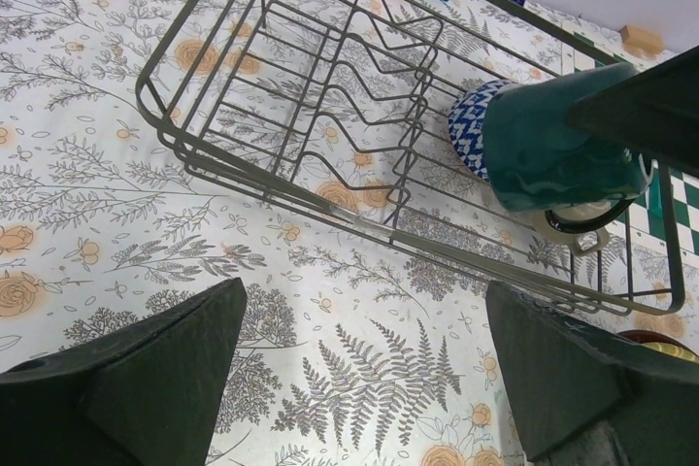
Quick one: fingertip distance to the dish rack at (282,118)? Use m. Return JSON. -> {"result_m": 0.279}
